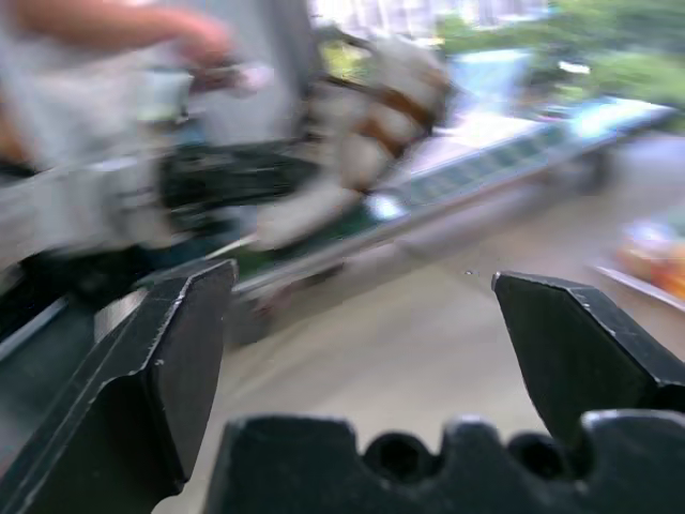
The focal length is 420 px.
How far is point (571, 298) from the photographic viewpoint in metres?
0.08

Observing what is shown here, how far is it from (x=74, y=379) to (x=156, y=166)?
233mm

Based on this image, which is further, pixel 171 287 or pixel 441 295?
pixel 441 295

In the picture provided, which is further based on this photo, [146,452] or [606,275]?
[606,275]

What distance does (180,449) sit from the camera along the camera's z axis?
0.215 feet

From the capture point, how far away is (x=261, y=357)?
398mm

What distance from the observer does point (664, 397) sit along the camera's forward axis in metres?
0.06

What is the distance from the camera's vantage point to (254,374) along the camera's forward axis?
381 millimetres

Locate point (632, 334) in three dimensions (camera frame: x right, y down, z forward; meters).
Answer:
(0.048, 0.013, 0.067)

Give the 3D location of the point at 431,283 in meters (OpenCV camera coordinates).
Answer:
(0.094, 0.027, 0.415)

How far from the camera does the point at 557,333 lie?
0.08 meters

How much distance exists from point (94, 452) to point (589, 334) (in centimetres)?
7.7

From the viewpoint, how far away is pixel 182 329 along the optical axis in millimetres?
69

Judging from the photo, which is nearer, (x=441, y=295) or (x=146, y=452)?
(x=146, y=452)

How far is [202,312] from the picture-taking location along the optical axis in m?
0.08

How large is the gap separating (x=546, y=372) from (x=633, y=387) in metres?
0.02

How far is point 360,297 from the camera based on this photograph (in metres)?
0.43

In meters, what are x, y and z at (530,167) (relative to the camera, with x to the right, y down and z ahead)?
(0.201, -0.091, 0.434)

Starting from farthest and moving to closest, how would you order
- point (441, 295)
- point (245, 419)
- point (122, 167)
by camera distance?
point (441, 295) > point (122, 167) > point (245, 419)

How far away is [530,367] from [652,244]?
322 mm

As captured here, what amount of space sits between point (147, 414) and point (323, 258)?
348mm

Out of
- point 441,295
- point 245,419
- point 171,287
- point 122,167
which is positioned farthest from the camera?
point 441,295

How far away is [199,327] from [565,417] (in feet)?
0.23
